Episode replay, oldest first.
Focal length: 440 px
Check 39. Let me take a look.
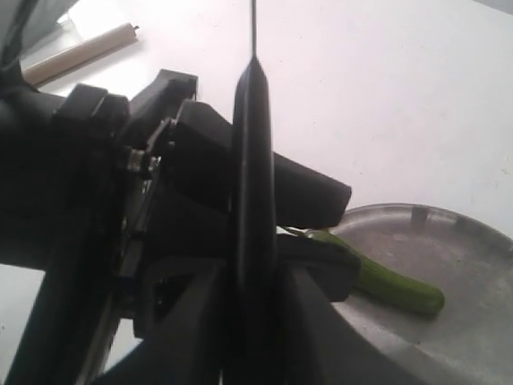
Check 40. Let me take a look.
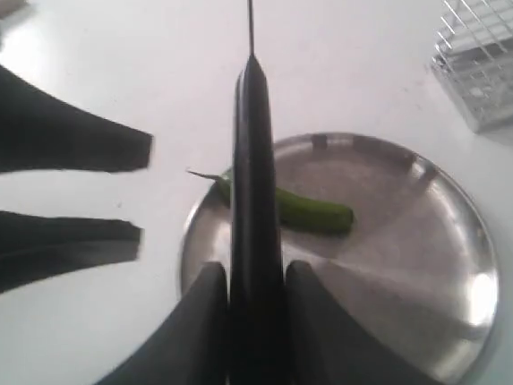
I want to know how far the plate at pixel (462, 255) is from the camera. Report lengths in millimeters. 393 mm from the camera.
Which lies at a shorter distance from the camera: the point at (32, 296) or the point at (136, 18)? The point at (32, 296).
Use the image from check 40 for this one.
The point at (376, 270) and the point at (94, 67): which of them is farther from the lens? It's the point at (94, 67).
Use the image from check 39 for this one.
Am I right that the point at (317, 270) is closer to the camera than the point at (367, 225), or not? yes
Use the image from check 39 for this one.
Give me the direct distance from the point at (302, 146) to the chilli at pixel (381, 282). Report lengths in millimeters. roughly 213 mm
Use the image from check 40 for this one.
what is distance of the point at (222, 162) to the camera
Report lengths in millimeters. 493 mm.
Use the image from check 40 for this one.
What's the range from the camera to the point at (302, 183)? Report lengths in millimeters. 445 mm or so.
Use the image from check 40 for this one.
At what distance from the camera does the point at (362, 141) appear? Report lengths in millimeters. Maybe 466 mm.
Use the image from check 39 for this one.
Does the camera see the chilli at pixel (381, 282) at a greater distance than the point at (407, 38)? no
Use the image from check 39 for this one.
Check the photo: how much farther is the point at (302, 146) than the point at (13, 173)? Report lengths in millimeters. About 401 mm.
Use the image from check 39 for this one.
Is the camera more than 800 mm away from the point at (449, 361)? no
